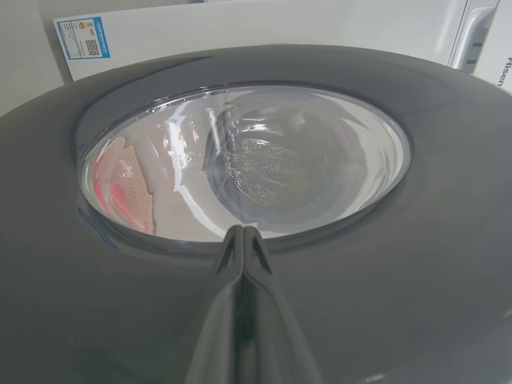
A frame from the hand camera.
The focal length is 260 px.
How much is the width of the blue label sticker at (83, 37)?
Just about 6.7 centimeters.

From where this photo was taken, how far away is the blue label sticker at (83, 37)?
About 47.0 centimeters.

